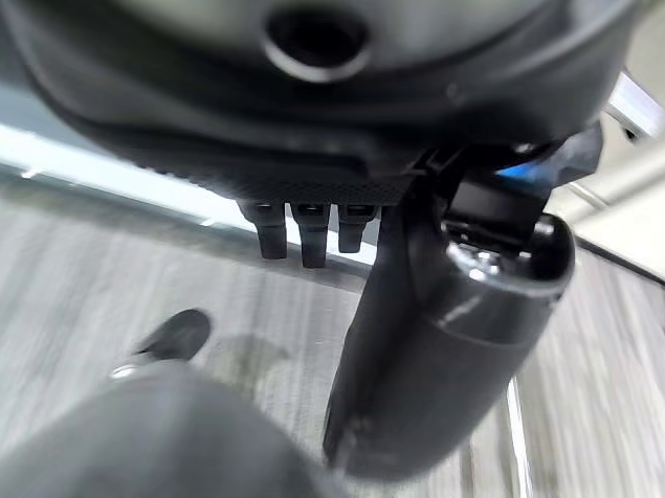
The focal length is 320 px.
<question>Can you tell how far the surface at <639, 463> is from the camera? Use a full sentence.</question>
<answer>The surface at <639, 463> is at a depth of 30.3 inches.</answer>
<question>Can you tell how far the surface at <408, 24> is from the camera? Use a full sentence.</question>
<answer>The surface at <408, 24> is at a depth of 1.7 inches.</answer>
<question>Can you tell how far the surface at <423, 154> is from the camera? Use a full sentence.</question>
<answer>The surface at <423, 154> is at a depth of 2.3 inches.</answer>
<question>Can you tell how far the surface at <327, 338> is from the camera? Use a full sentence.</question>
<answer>The surface at <327, 338> is at a depth of 23.5 inches.</answer>
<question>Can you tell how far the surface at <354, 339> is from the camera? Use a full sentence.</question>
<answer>The surface at <354, 339> is at a depth of 3.5 inches.</answer>
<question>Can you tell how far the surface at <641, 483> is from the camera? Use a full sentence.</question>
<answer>The surface at <641, 483> is at a depth of 29.4 inches.</answer>
